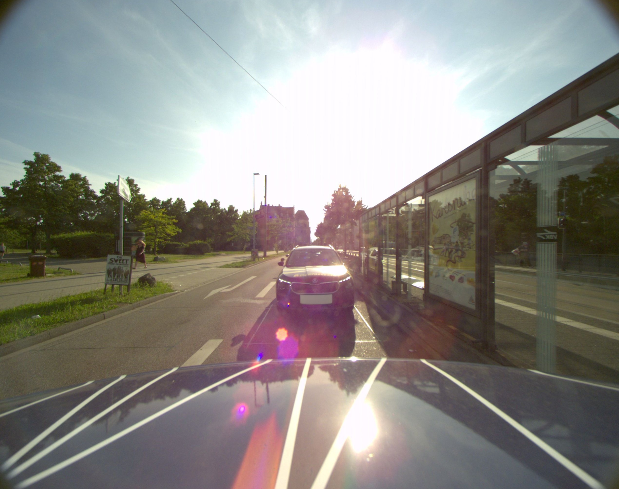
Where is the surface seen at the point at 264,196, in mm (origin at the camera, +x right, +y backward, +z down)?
(-6092, -29892, -6373)

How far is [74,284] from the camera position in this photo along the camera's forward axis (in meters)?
8.72

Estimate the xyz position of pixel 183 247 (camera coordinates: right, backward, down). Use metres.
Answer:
(-20.27, -35.56, 0.51)

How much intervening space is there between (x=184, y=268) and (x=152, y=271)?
2.14m

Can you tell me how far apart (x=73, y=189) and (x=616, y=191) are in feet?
202

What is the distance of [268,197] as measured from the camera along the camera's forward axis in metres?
29.9

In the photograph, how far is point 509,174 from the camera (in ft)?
8.67

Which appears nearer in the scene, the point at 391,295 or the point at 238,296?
the point at 391,295

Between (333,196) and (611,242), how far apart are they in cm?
2432

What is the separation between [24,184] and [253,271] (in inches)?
1484

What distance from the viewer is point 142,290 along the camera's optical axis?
7.63 meters

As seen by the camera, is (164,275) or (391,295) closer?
(391,295)

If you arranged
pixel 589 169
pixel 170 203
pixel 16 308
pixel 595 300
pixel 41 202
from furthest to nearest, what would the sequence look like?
pixel 170 203 > pixel 41 202 > pixel 595 300 > pixel 16 308 > pixel 589 169

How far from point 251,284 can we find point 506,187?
8.91 m

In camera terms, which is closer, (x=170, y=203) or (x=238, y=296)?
(x=238, y=296)

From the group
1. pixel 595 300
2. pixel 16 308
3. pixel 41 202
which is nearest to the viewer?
pixel 16 308

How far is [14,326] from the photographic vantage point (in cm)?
430

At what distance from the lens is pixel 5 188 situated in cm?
2853

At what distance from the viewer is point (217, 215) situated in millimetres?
57037

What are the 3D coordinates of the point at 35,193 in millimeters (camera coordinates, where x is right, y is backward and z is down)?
(-38110, -30927, -7040)

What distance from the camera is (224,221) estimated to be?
187 ft

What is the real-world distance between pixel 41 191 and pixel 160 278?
35625 mm

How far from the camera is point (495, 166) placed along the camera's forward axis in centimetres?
252
